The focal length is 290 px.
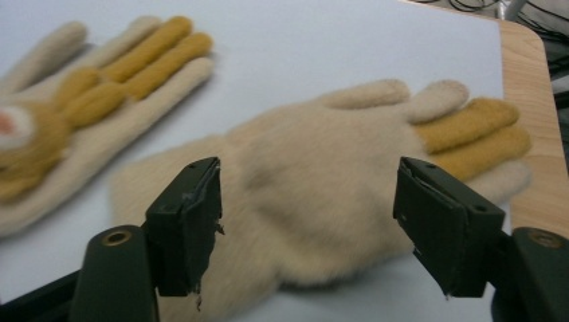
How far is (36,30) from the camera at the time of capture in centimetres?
20.2

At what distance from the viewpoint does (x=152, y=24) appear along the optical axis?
0.610 feet

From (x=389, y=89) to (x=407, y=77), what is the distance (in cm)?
4.5

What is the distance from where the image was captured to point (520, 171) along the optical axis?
14.3 cm

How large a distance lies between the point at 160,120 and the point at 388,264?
13.6cm

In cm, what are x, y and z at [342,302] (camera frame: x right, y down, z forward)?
(2.4, 5.7, 11.6)

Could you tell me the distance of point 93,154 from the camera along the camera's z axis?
134 mm

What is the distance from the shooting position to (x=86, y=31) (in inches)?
7.23

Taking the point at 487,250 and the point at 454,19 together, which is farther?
the point at 454,19

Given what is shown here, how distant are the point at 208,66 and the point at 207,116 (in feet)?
0.11

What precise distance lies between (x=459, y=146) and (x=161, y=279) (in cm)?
14.3

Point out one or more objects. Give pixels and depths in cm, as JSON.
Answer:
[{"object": "cream glove", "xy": [322, 195], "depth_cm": 12.0}, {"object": "pale table", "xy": [322, 47], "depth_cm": 20.0}]

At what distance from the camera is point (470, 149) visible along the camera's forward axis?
0.14m

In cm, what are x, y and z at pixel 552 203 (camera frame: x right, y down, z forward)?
(14.5, 2.3, 15.7)

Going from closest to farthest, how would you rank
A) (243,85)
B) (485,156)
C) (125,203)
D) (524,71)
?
(125,203), (485,156), (243,85), (524,71)

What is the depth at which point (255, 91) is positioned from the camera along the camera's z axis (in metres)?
0.17

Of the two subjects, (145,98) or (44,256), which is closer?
(44,256)

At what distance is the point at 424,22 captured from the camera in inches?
8.83
